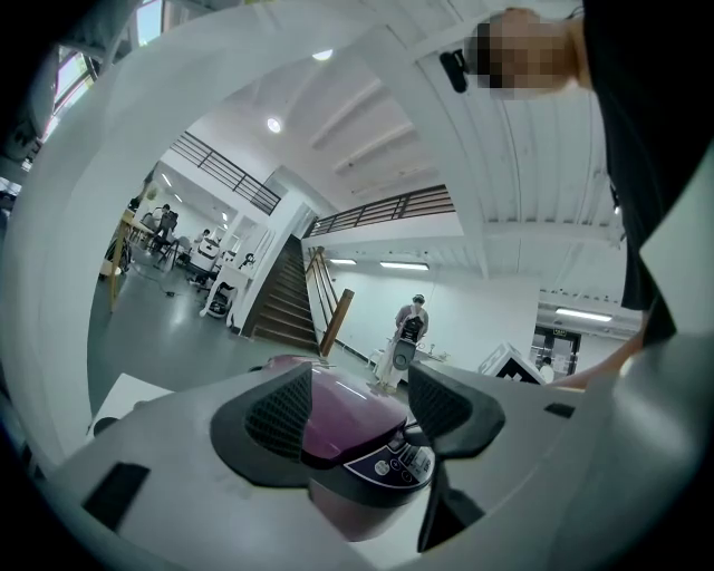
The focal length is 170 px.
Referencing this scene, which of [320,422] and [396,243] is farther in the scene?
[396,243]

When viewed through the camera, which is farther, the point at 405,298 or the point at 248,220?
the point at 248,220

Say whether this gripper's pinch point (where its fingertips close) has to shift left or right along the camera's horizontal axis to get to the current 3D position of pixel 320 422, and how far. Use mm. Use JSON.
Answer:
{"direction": "left", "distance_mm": 61}

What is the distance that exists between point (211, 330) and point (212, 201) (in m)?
5.64

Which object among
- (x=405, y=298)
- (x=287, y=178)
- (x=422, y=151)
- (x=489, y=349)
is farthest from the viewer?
(x=287, y=178)

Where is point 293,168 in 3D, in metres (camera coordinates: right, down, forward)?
(-2.614, -4.478, 5.568)

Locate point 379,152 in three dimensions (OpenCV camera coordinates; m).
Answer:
(0.661, -4.584, 4.971)

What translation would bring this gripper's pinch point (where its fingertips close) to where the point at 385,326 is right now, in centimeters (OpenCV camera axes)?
(54.7, 92.1, 359.4)

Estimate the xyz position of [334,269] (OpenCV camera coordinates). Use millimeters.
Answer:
(-951, -497, 5906)

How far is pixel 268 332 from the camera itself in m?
2.28

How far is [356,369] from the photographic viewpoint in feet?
9.29

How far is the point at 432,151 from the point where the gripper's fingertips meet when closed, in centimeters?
172.1

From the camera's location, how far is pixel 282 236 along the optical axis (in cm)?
212.4

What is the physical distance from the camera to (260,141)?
4558 mm

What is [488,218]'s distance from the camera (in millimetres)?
1778

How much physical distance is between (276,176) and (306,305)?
6023mm

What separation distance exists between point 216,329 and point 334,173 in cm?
734.9

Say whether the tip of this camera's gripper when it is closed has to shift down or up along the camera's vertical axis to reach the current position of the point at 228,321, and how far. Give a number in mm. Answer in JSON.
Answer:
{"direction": "down", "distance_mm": 474}

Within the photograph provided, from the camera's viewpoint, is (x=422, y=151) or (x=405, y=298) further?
(x=422, y=151)

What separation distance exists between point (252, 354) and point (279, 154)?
699.1 centimetres

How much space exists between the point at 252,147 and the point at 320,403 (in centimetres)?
770.6

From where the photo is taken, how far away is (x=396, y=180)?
5570 millimetres

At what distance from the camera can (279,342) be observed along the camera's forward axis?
7.850ft

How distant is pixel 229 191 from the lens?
419.5 centimetres

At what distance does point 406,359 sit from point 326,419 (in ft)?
7.95

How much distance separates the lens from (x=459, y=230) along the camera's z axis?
208.7 centimetres

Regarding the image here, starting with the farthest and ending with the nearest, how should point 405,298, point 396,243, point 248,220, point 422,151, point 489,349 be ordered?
point 248,220 > point 422,151 > point 405,298 > point 396,243 > point 489,349
